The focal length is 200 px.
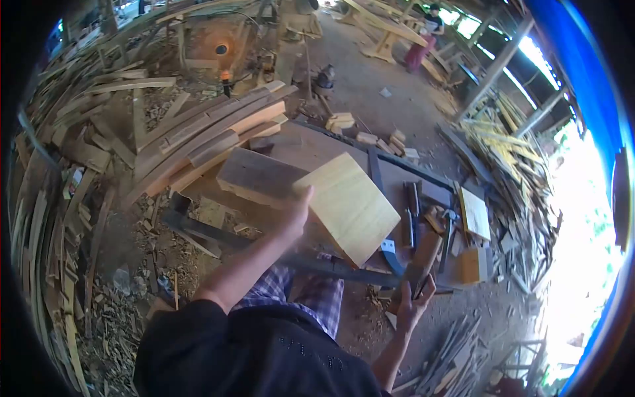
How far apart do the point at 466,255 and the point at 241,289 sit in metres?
0.810

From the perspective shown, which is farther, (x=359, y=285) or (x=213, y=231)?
(x=359, y=285)

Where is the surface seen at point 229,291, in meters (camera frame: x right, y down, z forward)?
(-0.158, 0.166, 0.315)

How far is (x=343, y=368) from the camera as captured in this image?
0.739 feet

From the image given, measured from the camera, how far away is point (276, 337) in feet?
0.725

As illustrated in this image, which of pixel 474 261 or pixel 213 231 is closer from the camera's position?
pixel 213 231

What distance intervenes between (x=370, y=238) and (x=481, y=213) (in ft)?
2.421

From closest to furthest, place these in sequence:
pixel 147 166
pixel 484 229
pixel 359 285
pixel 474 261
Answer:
pixel 147 166 → pixel 474 261 → pixel 484 229 → pixel 359 285

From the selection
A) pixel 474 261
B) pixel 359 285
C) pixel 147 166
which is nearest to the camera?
pixel 147 166

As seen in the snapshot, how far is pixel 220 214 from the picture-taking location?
1139 mm

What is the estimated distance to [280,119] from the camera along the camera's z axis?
67.8 centimetres

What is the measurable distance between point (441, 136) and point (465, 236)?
1974mm

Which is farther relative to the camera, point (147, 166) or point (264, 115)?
point (264, 115)

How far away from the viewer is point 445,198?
2.383 ft

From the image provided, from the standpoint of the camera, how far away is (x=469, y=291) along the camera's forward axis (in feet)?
4.378

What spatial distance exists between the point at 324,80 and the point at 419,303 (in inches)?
72.34

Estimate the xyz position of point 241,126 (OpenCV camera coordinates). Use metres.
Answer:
(-0.244, -0.231, 0.586)

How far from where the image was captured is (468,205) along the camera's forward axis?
28.80 inches

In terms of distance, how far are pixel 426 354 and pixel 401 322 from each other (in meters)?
1.292

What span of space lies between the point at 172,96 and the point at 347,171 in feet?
6.031

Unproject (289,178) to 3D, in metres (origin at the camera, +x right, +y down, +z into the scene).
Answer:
(-0.076, -0.055, 0.545)

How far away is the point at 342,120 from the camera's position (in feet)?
5.280

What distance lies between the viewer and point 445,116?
2.473 metres
